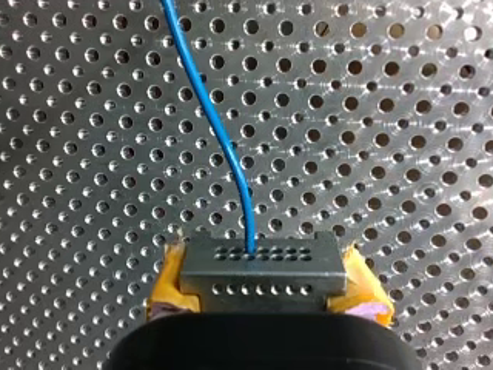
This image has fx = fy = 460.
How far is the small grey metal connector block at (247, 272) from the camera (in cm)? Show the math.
True size ≈ 4.1 cm
Opposite edges: (182, 272), (344, 272)
Size in the image = 344 - 182 = 162 px
Depth = focal length · true size / size in the image = 460 · 4.1 / 162 = 11.6 cm
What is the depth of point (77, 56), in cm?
29.1
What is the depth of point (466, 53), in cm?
25.2
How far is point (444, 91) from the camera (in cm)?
26.2
